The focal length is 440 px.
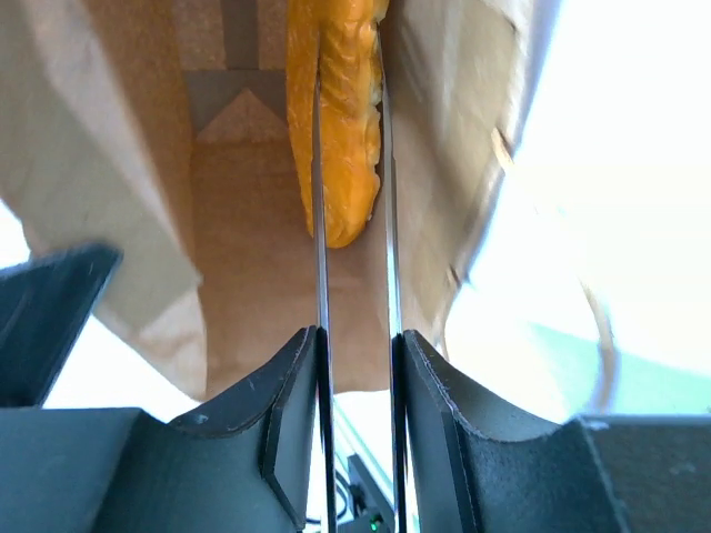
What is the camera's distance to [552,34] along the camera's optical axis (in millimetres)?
139

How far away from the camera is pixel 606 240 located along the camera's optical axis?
0.13 meters

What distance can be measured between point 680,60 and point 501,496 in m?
0.11

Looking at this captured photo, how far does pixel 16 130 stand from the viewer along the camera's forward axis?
6.13 inches

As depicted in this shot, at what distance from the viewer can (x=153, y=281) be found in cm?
20.9

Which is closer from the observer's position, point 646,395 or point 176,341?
point 646,395

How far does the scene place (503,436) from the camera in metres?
0.07

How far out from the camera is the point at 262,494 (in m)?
0.07

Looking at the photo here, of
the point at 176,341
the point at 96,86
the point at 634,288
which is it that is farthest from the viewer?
the point at 176,341

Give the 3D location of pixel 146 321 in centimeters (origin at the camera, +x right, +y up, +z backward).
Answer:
(-10.6, -2.3, -21.1)

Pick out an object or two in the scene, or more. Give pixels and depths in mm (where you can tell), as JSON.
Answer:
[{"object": "bag", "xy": [246, 222]}, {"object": "orange fake bread loaf", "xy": [339, 123], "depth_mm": 176}]

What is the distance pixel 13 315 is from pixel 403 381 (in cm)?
15.4

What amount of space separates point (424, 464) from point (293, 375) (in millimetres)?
41

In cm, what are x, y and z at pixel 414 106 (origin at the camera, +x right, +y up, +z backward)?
(2.6, 8.7, -22.5)

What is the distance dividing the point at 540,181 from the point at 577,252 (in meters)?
0.03

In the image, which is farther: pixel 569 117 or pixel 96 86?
pixel 96 86

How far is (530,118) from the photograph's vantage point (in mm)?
154

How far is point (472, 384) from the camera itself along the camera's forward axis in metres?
0.10
